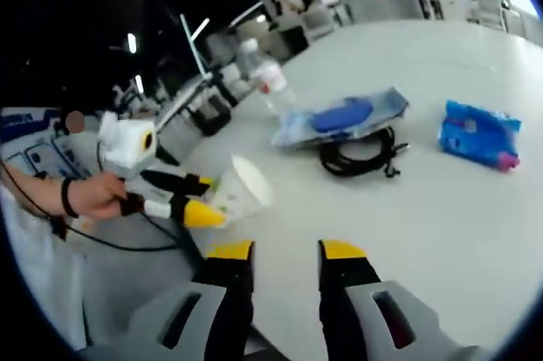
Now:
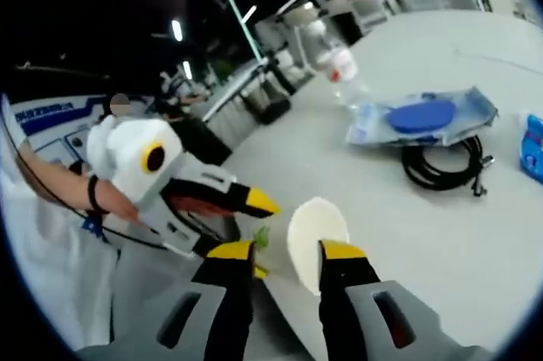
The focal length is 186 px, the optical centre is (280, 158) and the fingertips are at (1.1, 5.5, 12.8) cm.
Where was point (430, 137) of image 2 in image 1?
[342, 132]
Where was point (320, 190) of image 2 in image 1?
[253, 187]
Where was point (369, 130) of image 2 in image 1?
[292, 133]
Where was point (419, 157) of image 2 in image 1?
[335, 151]
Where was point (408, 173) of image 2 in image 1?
[325, 166]
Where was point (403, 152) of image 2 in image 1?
[321, 148]
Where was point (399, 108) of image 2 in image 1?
[321, 113]
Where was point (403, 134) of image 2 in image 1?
[321, 133]
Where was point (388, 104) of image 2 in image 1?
[312, 110]
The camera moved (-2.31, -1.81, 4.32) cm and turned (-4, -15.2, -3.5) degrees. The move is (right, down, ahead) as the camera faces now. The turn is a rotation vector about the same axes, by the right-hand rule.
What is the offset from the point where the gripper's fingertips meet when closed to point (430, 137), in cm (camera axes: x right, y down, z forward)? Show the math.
In image 1: (342, 132)
Lens distortion: too large to triangulate
Depth ≈ 14.8 cm
Right of the camera ≈ 15.9 cm
Down from the camera ≈ -2.2 cm
Offset = (right, down, depth) - fingertips = (15.9, -2.2, 14.8) - (1.1, 5.5, 12.8) = (14.8, -7.7, 2.0) cm
Is that point where the fingertips would close? no
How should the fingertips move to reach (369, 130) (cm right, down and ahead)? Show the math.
In image 1: (292, 133)
Lens distortion: too large to triangulate
Depth ≈ 23.8 cm
Right of the camera ≈ 12.6 cm
Down from the camera ≈ -3.9 cm
Offset = (right, down, depth) - fingertips = (12.6, -3.9, 23.8) - (1.1, 5.5, 12.8) = (11.5, -9.4, 11.0) cm
Is that point where the fingertips would close? no
